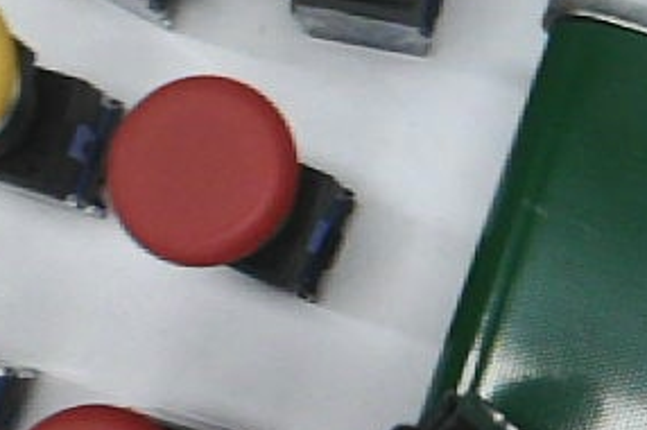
[request] Is the 8 cm finger gap wide enough to fit the red button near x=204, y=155?
[reply] yes
[request] Which way must the red button move to be centred horizontally in the photo, right or left?
[reply] right
